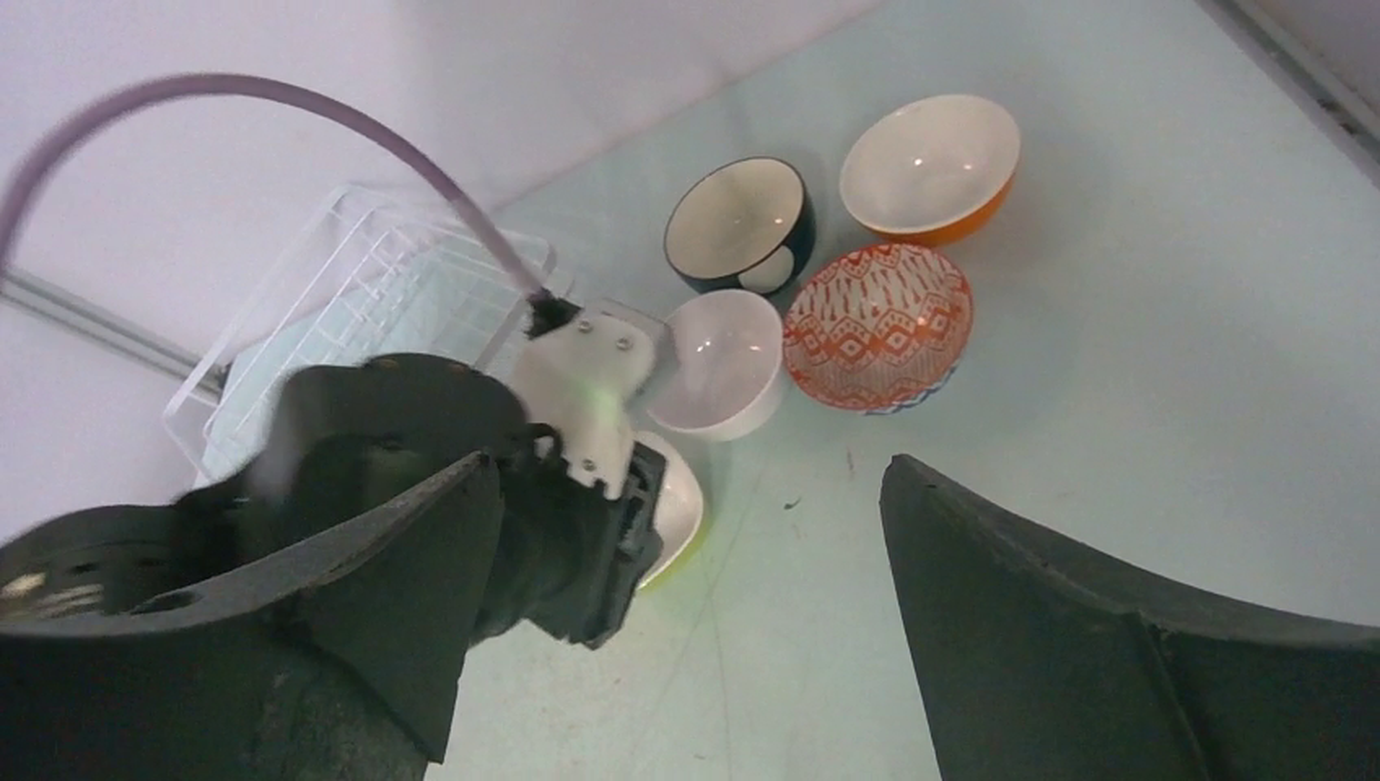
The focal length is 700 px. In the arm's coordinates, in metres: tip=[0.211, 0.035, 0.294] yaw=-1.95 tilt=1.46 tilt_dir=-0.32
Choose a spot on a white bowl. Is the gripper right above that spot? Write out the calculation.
White bowl: pixel (692, 405)
Going straight down, the gripper lands at: (955, 674)
Gap right in the image: about -0.149 m
Gap up in the image: about 0.198 m
Image right, in the arm's axes = (cos(yaw), sin(yaw)) = (cos(-1.95), sin(-1.95)) = (-0.370, -0.929)
Image up, in the arm's axes = (-sin(yaw), cos(yaw)) = (0.929, -0.370)
Move = gap right * image right + gap up * image up = -0.149 * (-0.370, -0.929) + 0.198 * (0.929, -0.370) = (0.239, 0.065) m
Goal = tip + move = (0.211, 0.035) + (0.239, 0.065) = (0.450, 0.100) m
Length of the move = sqrt(0.239^2 + 0.065^2) = 0.248 m
Lined up (within 0.02 m)? 0.248 >= 0.02, so no
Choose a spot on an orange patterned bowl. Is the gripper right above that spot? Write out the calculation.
Orange patterned bowl: pixel (879, 318)
Going straight down, the gripper lands at: (955, 674)
Gap right in the image: about -0.004 m
Gap up in the image: about 0.223 m
Image right, in the arm's axes = (cos(yaw), sin(yaw)) = (cos(-1.95), sin(-1.95)) = (-0.370, -0.929)
Image up, in the arm's axes = (-sin(yaw), cos(yaw)) = (0.929, -0.370)
Move = gap right * image right + gap up * image up = -0.004 * (-0.370, -0.929) + 0.223 * (0.929, -0.370) = (0.209, -0.079) m
Goal = tip + move = (0.211, 0.035) + (0.209, -0.079) = (0.420, -0.044) m
Length of the move = sqrt(0.209^2 + (-0.079)^2) = 0.223 m
Lined up (within 0.02 m)? 0.223 >= 0.02, so no
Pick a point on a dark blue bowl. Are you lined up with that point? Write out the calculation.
Dark blue bowl: pixel (739, 226)
Going straight down, the gripper lands at: (955, 674)
Gap right in the image: about -0.096 m
Gap up in the image: about 0.338 m
Image right, in the arm's axes = (cos(yaw), sin(yaw)) = (cos(-1.95), sin(-1.95)) = (-0.370, -0.929)
Image up, in the arm's axes = (-sin(yaw), cos(yaw)) = (0.929, -0.370)
Move = gap right * image right + gap up * image up = -0.096 * (-0.370, -0.929) + 0.338 * (0.929, -0.370) = (0.350, -0.036) m
Goal = tip + move = (0.211, 0.035) + (0.350, -0.036) = (0.561, -0.001) m
Length of the move = sqrt(0.350^2 + (-0.036)^2) = 0.352 m
Lined up (within 0.02 m)? 0.352 >= 0.02, so no
